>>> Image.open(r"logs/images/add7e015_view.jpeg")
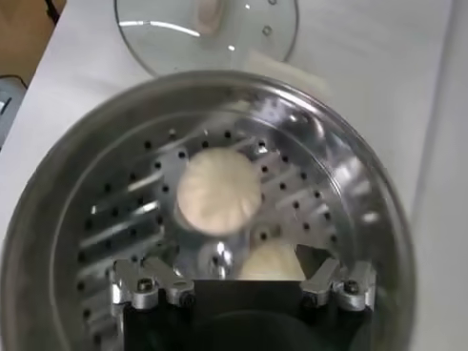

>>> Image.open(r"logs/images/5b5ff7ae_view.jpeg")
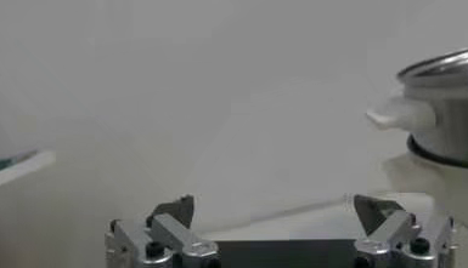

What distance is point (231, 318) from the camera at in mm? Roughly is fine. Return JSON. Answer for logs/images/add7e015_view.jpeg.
{"result_mm": 136}

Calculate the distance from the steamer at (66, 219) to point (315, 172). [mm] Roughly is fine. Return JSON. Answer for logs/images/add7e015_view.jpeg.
{"result_mm": 234}

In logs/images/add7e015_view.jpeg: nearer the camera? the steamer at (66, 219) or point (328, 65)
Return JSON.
{"result": "steamer at (66, 219)"}

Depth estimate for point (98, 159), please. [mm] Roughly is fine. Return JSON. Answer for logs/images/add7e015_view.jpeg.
{"result_mm": 282}

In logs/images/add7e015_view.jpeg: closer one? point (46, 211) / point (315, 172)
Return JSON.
{"result": "point (46, 211)"}

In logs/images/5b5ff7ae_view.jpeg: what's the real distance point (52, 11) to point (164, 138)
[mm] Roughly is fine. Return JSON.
{"result_mm": 294}

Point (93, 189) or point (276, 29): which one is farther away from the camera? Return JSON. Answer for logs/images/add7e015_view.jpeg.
{"result": "point (276, 29)"}

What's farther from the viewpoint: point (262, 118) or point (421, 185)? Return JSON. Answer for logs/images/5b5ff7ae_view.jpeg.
{"result": "point (262, 118)"}

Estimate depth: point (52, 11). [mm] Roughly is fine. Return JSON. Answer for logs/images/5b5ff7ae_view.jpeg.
{"result_mm": 695}

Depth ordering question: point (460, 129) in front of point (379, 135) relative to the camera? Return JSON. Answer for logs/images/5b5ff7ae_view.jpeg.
{"result": true}

